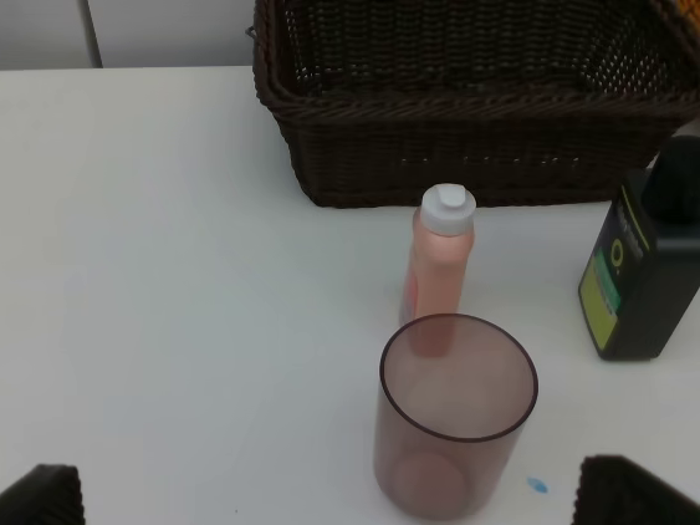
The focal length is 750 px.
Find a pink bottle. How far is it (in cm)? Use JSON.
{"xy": [439, 264], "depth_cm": 40.7}
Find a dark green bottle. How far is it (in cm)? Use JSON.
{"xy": [640, 278], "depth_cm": 40.4}
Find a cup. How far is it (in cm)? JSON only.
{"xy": [454, 414], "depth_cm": 40.6}
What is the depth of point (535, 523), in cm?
39.9
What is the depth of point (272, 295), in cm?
49.9
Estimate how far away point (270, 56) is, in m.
0.515
